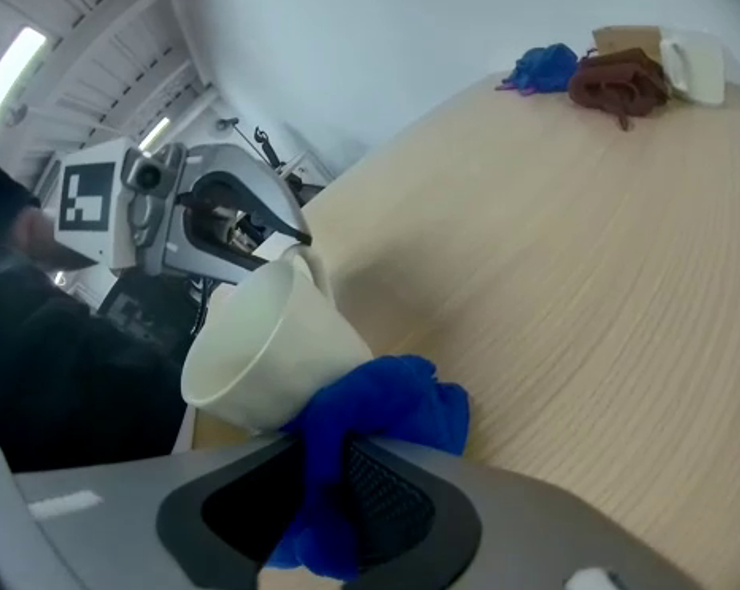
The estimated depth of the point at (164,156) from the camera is 4 inches.
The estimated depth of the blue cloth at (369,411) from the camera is 4 inches.
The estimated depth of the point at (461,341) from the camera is 5 inches.
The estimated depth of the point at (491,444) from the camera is 4 inches.
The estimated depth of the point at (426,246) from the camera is 8 inches.
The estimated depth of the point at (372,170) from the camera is 17 inches.
